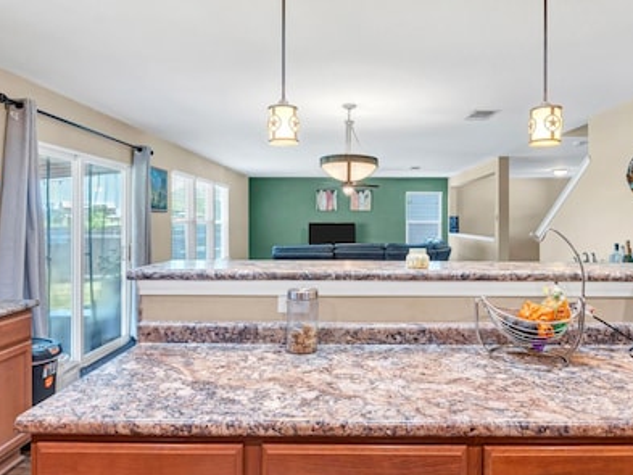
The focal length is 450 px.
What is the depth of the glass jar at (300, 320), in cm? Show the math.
Edges: (302, 287), (301, 354)
True size ≈ 24.5 cm
Size in the image = √((302 − 301)² + (354 − 287)²) = 67 px
Depth = focal length × true size / size in the image = 450 × 24.5 / 67 = 164.6 cm
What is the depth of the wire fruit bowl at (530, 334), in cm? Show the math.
Edges: (475, 330), (585, 331)
True size ≈ 37.9 cm
Size in the image = √((585 − 475)² + (331 − 330)²) = 110 px
Depth = focal length × true size / size in the image = 450 × 37.9 / 110 = 155.0 cm
